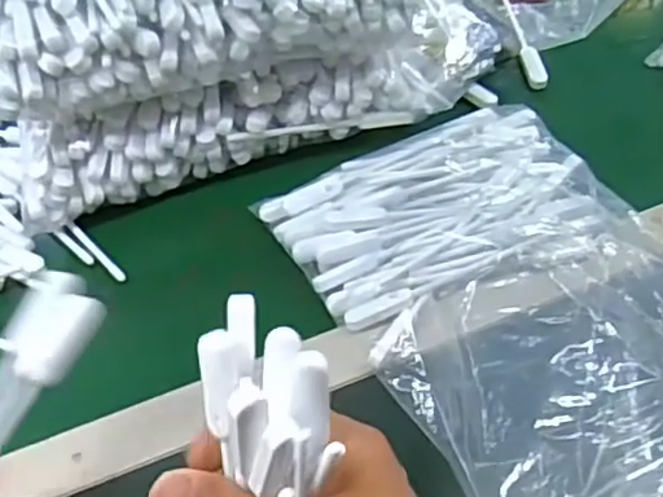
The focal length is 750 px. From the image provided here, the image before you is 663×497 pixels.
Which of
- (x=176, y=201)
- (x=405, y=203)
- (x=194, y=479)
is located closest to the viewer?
(x=194, y=479)

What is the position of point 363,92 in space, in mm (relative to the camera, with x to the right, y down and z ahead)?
(23, -113, 552)

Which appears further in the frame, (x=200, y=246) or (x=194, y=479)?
(x=200, y=246)

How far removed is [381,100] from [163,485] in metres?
0.363

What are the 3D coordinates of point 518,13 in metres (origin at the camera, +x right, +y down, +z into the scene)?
(0.169, -0.211, 0.681)

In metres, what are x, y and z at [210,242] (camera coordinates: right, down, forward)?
(-0.092, -0.004, 0.579)

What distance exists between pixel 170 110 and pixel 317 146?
116 mm

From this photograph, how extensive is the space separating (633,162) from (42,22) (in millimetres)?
439

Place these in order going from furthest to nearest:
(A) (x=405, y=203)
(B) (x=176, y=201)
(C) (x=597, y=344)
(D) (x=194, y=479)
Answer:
1. (B) (x=176, y=201)
2. (A) (x=405, y=203)
3. (C) (x=597, y=344)
4. (D) (x=194, y=479)

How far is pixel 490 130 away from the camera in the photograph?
1.783 ft

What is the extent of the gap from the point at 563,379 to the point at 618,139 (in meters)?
0.332

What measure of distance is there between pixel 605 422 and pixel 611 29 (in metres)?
0.459

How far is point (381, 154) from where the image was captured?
1.745 feet

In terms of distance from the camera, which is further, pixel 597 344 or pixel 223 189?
pixel 223 189

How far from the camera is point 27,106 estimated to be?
0.462 meters

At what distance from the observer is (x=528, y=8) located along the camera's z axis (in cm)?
68.4

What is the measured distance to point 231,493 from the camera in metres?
0.295

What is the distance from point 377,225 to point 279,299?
0.127 metres

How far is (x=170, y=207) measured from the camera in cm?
56.7

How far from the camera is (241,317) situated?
0.315 m

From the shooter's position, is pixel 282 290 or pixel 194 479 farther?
pixel 282 290

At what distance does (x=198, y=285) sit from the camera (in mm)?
581

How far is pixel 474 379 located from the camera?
35.1 cm
